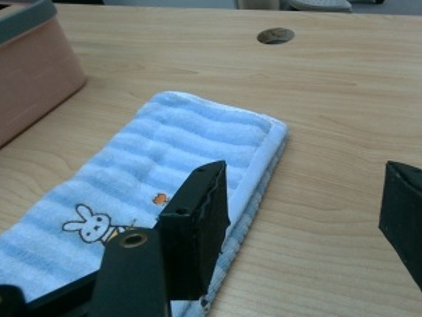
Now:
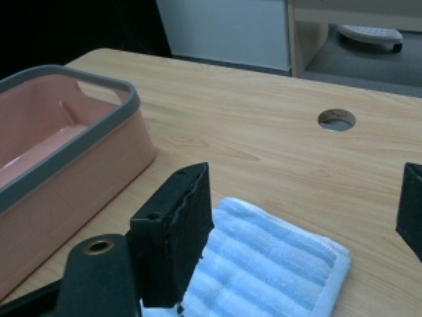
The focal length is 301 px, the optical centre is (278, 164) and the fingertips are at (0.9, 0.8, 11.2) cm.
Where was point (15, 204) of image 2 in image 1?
out of view
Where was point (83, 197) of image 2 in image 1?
out of view
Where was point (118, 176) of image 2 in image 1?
[42, 93]
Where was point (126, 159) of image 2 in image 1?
[49, 75]
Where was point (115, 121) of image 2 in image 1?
[25, 23]
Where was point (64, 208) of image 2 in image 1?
out of view
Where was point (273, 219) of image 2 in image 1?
[207, 103]
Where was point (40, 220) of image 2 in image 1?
out of view
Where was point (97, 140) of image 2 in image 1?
[4, 40]
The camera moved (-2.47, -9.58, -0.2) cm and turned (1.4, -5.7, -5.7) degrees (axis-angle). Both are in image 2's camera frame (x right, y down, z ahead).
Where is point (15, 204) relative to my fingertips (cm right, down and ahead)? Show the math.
Match in image 1: out of view, so can't triangulate
Depth ≈ 22.9 cm
Right of the camera ≈ -20.2 cm
Down from the camera ≈ 3.1 cm
From the fingertips = (right, down, depth) - fingertips = (-20.2, 3.1, 22.9) - (0.9, 0.8, 11.2) = (-21.1, 2.3, 11.7) cm
Between the fingers? no
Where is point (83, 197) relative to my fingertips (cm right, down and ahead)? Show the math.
Match in image 1: out of view, so can't triangulate
Depth ≈ 28.5 cm
Right of the camera ≈ -18.6 cm
Down from the camera ≈ 3.2 cm
From the fingertips = (right, down, depth) - fingertips = (-18.6, 3.2, 28.5) - (0.9, 0.8, 11.2) = (-19.5, 2.4, 17.3) cm
Between the fingers? no
